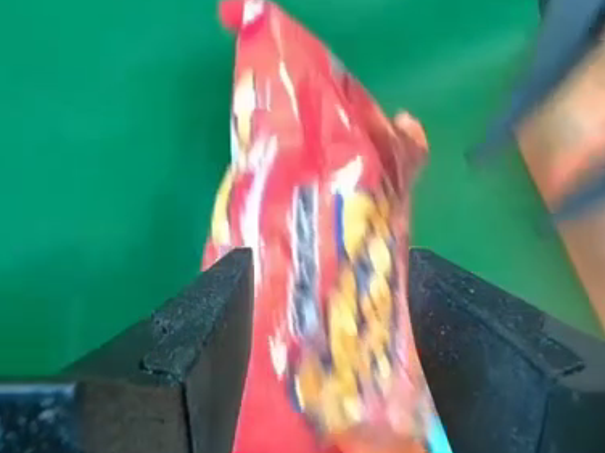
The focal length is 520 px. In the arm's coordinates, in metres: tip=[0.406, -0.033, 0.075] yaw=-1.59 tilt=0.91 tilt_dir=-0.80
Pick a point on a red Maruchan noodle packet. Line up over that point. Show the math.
Red Maruchan noodle packet: at (329, 159)
Spot straight below the gripper: (157, 285)
Error right in the picture ≈ 0.028 m
Error up in the picture ≈ 0.037 m
Picture right, in the arm's axes = (cos(yaw), sin(yaw)) = (cos(-1.59), sin(-1.59)) = (-0.019, -1.000)
Picture up, in the arm's axes = (-sin(yaw), cos(yaw)) = (1.000, -0.019)
Move = error right · picture right + error up · picture up = 0.028 · (-0.019, -1.000) + 0.037 · (1.000, -0.019) = (0.036, -0.029) m
Goal = tip + move = (0.406, -0.033) + (0.036, -0.029) = (0.442, -0.062) m
Distance to move = √(0.036² + (-0.029)²) = 0.046 m
Lined up before the move (within 0.02 m)? 0.046 ≥ 0.02, so no
